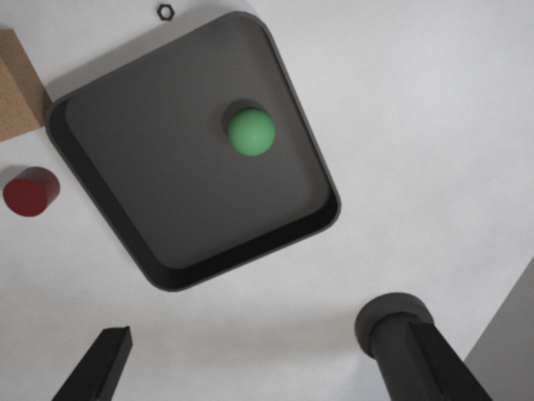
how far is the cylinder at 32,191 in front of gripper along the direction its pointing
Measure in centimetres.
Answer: around 25.0 centimetres
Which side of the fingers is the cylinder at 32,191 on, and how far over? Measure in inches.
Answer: 8.3 inches left
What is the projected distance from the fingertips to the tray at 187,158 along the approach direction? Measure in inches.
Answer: around 11.3 inches
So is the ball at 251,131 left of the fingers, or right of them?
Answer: left
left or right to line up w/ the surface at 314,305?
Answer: right
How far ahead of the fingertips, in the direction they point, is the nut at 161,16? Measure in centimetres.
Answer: around 28.1 centimetres
